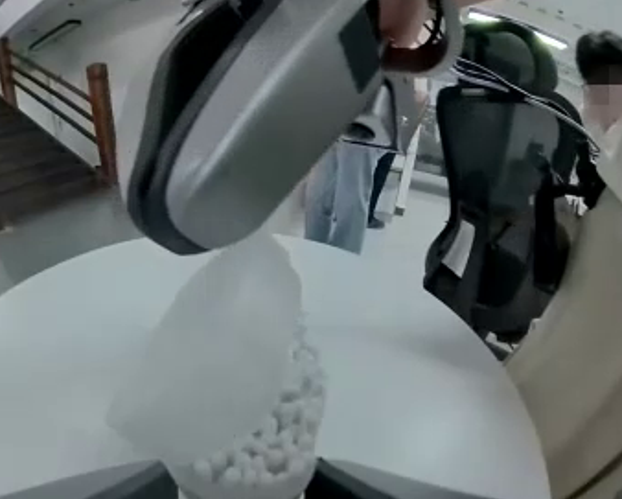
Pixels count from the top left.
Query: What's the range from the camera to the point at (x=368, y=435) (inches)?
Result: 6 inches.
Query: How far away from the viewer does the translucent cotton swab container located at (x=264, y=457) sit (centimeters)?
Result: 5 centimeters.
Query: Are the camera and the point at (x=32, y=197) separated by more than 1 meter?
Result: Yep.
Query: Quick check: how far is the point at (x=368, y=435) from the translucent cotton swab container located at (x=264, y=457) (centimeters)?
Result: 13 centimeters.
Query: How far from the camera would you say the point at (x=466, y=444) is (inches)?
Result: 6 inches.
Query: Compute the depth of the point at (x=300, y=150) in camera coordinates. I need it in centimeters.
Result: 7 centimeters.
